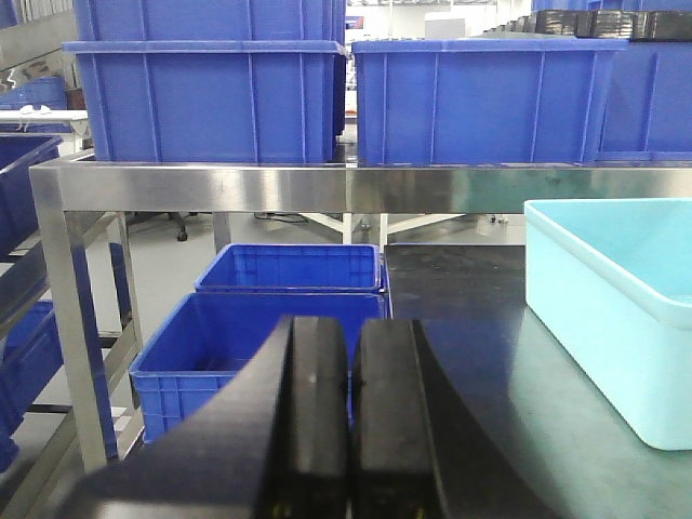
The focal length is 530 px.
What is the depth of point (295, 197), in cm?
68.8
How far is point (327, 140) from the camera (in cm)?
72.7
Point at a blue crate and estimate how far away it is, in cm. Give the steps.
Location: (455, 102)
Edge pixels: (358, 103), (605, 99)
Size in the image = √((605 - 358)² + (103 - 99)²) = 247 px
Actual size ≈ 32.0 cm
Depth = focal length · actual size / size in the image = 530 · 32.0 / 247 = 68.7 cm
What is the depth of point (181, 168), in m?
0.68
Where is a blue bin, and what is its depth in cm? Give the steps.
Location: (167, 102)
Edge pixels: (87, 102), (332, 102)
Size in the image = 332 - 87 = 245 px
Actual size ≈ 32.5 cm
Depth = focal length · actual size / size in the image = 530 · 32.5 / 245 = 70.3 cm
